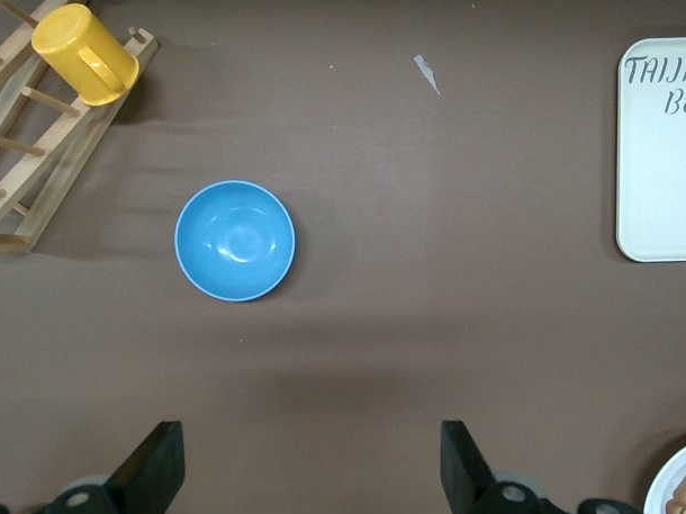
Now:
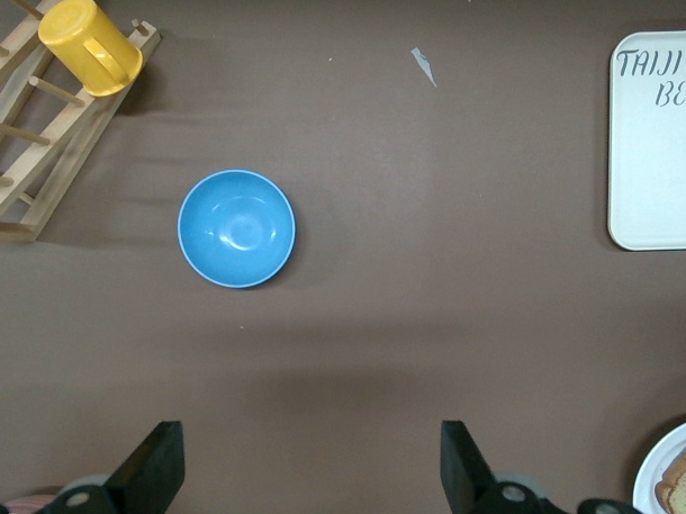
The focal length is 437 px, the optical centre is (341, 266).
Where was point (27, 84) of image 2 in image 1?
[20, 95]
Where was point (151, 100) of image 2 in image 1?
[148, 109]
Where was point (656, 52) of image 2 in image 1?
[665, 59]
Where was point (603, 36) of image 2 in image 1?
[611, 42]
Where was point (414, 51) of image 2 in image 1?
[417, 58]
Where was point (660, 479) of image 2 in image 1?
[671, 497]
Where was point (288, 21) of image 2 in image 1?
[288, 28]
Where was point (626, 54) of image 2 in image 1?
[635, 61]
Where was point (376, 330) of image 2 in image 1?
[378, 343]
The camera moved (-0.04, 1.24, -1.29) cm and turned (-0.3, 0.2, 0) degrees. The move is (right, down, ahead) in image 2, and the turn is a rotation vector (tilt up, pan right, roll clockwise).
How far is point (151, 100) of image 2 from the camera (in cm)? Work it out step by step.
Same point in image 1: (148, 109)
Lens distortion: small
Corrected for the turn = (148, 109) rotated by (0.3, -0.2, 0) degrees = (146, 106)
Parallax in y = 106 - 100 = 6 px, too small to triangulate
Estimated depth ≈ 54.0 cm
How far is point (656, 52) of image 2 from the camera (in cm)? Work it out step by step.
Same point in image 1: (665, 59)
Lens distortion: small
Corrected for the turn = (665, 59) rotated by (0.3, -0.2, 0) degrees = (663, 57)
Parallax in x = 663 - 656 = 7 px, too small to triangulate
Estimated depth ≈ 53.4 cm
